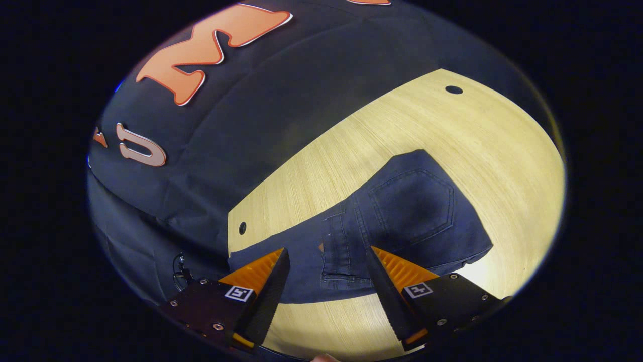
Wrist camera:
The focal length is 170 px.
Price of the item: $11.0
Query: Tell me how far into the scene the point at [335, 251] sits, measured from the camera.
Result: ~0.246 m
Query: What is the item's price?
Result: $11.0
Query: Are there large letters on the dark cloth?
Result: Yes, there are large letters such as M and U on the dark cloth.
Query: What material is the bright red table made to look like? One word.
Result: Wood
Query: Which one's further back, the point at [412, 206] or the spot at pixel [335, 242]?
Result: The spot at pixel [335, 242]
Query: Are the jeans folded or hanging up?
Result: Folded on the table
Query: Checking: how far is the spot at pixel [257, 168] from my camera right now?
Result: ~0.513 m
